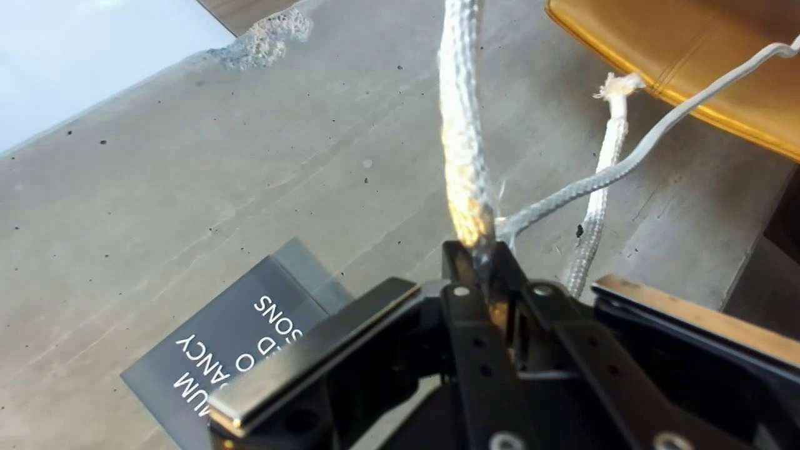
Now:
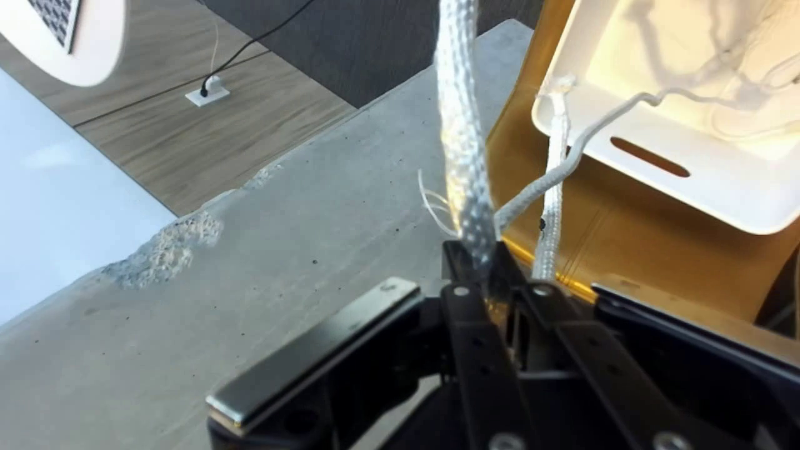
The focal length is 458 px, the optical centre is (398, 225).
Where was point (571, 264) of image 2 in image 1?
[666, 72]
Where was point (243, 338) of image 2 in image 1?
[333, 124]
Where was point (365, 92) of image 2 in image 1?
out of view
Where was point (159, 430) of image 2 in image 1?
[265, 186]
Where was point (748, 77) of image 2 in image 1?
out of view
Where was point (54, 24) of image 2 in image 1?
out of view
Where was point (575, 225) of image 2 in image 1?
[678, 35]
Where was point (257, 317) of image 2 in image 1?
[346, 109]
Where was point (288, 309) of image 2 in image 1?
[373, 106]
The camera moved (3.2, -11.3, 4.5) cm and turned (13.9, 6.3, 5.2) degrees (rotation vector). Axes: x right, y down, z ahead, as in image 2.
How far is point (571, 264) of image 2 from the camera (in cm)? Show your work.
In image 1: (666, 72)
Lens distortion: small
Without the rotation = (666, 72) rotated by (-13.9, -6.3, -5.2) degrees = (582, 174)
Disparity in y = 174 - 264 = -90 px
Pixels from centre = 174 - 225 = -51 px
Depth = (focal length * move down - pixels from centre * move ahead) / disparity = (458 * (-11.3) - (-51) * 4.5) / (-90) = (-5175.4 - (-229.5)) / (-90) = -4945.9 / (-90) = 55.0 cm
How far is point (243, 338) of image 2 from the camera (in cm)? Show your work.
In image 1: (333, 124)
Lens distortion: small
Without the rotation = (333, 124) rotated by (-13.9, -6.3, -5.2) degrees = (279, 244)
Disparity in y = 244 - 338 = -94 px
Pixels from centre = 244 - 225 = 19 px
Depth = (focal length * move down - pixels from centre * move ahead) / disparity = (458 * (-11.3) - 19 * 4.5) / (-94) = (-5175.4 - 85.5) / (-94) = -5260.9 / (-94) = 56.0 cm
